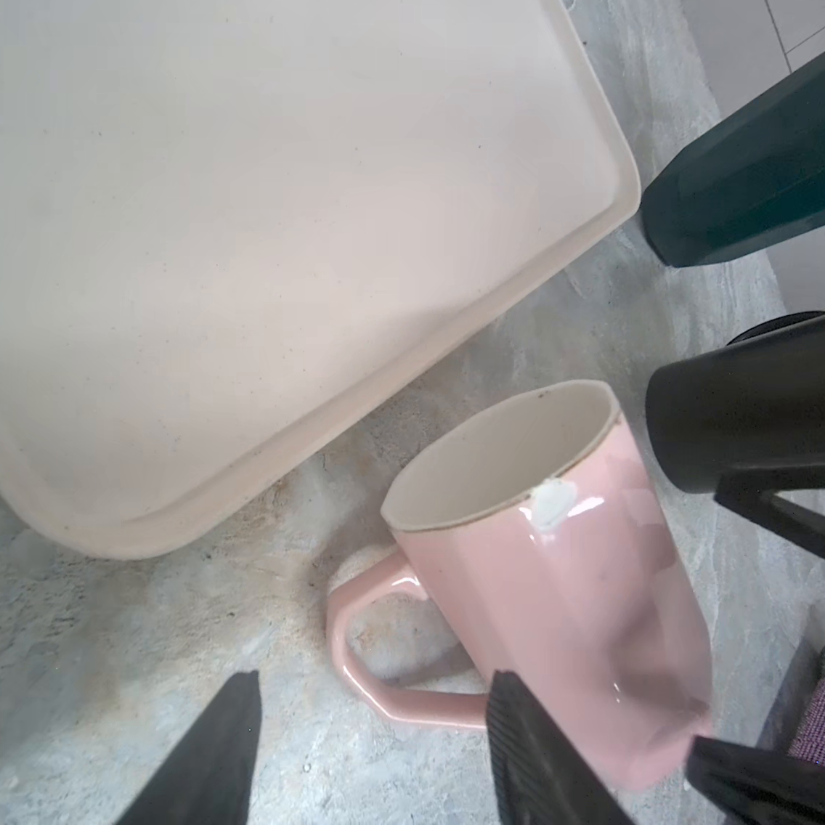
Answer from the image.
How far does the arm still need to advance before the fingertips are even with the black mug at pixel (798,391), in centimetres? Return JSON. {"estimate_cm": 15.4}
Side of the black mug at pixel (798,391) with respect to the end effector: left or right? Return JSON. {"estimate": "right"}
